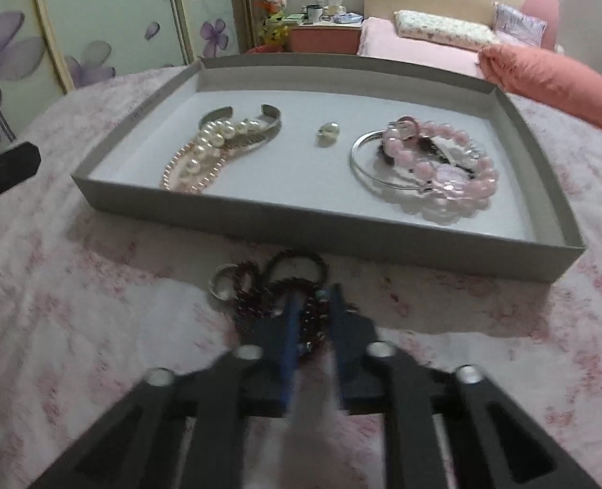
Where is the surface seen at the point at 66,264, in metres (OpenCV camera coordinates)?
(-0.165, 0.018, 0.157)

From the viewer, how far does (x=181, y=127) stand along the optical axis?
0.237 m

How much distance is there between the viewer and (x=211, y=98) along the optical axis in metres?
0.267

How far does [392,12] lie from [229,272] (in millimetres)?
2129

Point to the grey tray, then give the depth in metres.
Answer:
(329, 231), 0.131 metres

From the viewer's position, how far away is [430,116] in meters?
0.223

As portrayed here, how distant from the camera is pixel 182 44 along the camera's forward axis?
1.205 m

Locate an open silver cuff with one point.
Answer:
[262, 126]

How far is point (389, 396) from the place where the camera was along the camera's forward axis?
63mm

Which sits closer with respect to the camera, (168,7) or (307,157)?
(307,157)

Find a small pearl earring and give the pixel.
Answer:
[328, 134]

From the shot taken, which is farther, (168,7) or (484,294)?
(168,7)

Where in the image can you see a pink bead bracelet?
[448,167]

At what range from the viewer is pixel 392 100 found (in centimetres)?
24.0

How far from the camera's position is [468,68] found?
1.013 m

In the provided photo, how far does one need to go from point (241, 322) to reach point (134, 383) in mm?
65

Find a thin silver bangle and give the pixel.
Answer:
(365, 171)

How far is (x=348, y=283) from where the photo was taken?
13.9 centimetres

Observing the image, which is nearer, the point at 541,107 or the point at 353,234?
the point at 353,234

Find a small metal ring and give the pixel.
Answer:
(227,281)

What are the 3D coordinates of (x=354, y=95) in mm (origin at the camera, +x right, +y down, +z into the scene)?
(50, -140, 248)

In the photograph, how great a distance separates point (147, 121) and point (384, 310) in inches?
9.78

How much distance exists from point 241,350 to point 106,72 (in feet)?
4.174
